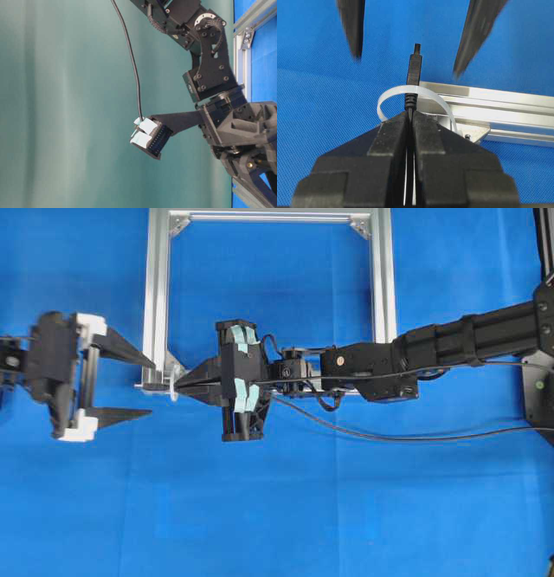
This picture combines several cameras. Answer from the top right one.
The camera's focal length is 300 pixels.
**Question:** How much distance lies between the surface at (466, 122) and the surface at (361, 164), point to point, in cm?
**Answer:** approx 13.5 centimetres

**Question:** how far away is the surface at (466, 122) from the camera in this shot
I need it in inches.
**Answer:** Approximately 8.3 inches.

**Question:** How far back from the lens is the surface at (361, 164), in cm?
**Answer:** Looks like 8.8 centimetres.

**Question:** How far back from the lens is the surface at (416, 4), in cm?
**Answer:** About 32.0 centimetres.

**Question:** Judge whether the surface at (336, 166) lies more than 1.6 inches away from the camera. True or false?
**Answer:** True

